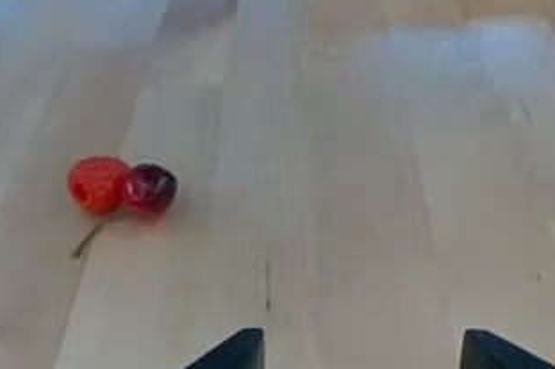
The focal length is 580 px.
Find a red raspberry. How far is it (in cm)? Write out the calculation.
Location: (97, 177)
Opposite edges: (99, 157), (99, 214)
Span in pixels = 214 − 157 = 57 px
Actual span ≈ 2.4 cm
Distance from the camera = focal length × actual span / span in pixels = 580 × 2.4 / 57 = 24.4 cm
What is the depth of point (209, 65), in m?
0.323
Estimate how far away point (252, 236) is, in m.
0.236
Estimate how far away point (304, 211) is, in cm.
24.4
